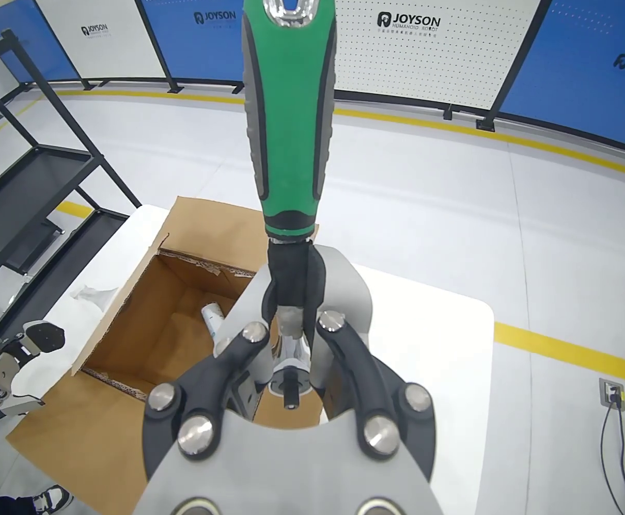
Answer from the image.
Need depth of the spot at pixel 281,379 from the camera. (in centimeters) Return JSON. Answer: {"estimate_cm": 11.4}
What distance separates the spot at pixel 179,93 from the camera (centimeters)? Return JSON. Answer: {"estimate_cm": 230.0}
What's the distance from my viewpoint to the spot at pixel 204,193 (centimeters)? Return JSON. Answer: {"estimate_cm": 158.3}
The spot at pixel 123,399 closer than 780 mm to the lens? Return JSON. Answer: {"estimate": true}
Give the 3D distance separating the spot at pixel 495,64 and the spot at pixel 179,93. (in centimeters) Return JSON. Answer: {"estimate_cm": 269.0}
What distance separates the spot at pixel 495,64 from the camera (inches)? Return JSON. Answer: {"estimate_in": 63.1}
